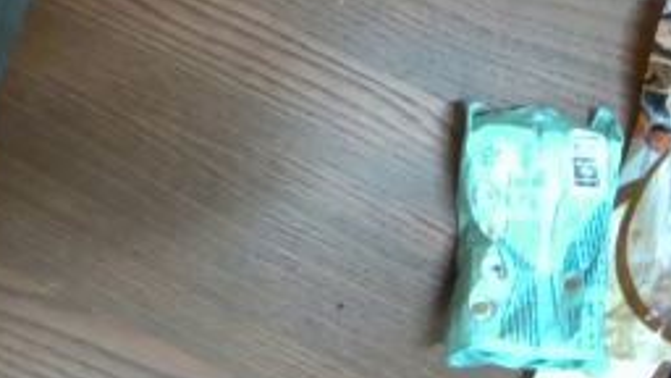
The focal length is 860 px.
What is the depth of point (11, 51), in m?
0.39
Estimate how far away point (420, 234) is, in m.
0.41
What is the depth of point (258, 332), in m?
0.41
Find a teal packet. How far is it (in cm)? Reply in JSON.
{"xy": [541, 164], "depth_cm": 38.9}
